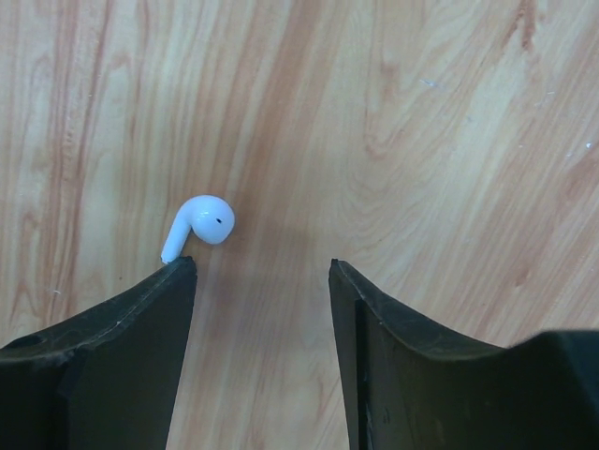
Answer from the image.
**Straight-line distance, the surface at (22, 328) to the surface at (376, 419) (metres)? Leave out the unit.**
0.134

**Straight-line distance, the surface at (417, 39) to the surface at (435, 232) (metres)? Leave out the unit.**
0.076

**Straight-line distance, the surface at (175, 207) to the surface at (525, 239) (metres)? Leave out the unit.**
0.153

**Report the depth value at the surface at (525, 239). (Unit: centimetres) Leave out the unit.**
18.5

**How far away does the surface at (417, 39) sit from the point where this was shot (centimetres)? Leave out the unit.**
13.8

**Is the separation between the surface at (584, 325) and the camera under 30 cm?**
yes

